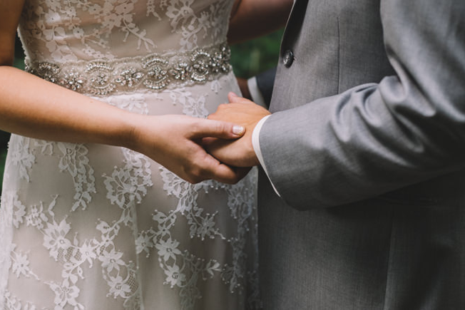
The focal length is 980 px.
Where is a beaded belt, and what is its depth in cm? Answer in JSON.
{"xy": [137, 71], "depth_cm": 139.5}
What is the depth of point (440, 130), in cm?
108.9
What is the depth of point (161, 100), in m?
1.405
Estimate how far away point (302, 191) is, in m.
1.169
